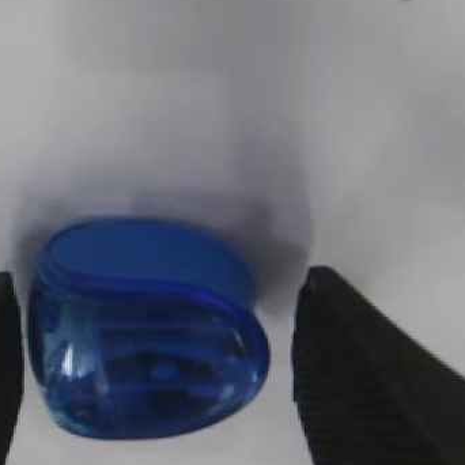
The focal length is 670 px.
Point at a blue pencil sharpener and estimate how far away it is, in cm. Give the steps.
Position in the image: (150, 348)
Endpoints: (29, 329), (261, 329)
Size in pixels = 261 - 29 = 232 px
Physical size ~ 3.6 cm
Depth = focal length * physical size / size in pixels = 670 * 3.6 / 232 = 10.4 cm
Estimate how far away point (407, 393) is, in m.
0.078
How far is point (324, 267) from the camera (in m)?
0.116
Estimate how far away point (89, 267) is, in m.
0.103
